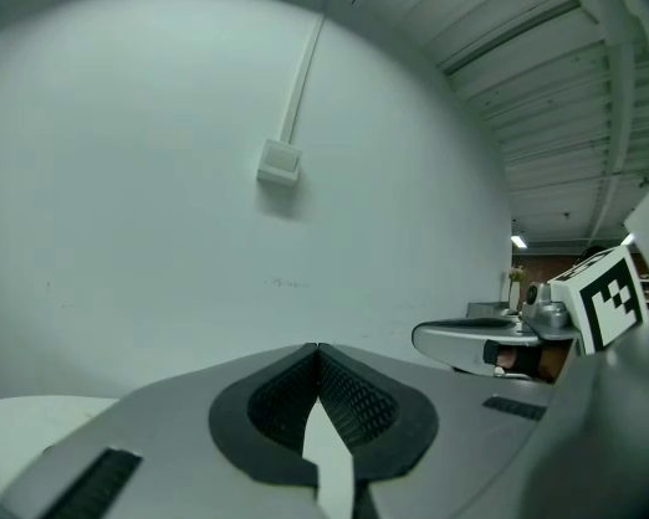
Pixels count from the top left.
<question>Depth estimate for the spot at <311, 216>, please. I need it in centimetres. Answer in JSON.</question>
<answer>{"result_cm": 42.5}</answer>
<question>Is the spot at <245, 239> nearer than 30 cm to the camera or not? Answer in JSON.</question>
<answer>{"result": false}</answer>
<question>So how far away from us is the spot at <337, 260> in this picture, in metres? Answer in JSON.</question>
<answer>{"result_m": 0.462}</answer>
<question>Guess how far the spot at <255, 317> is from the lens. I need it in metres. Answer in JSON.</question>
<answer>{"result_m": 0.383}</answer>
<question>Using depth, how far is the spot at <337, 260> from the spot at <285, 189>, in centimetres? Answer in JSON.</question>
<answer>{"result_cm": 20.9}</answer>
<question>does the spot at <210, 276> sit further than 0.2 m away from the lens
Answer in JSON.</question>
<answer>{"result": true}</answer>
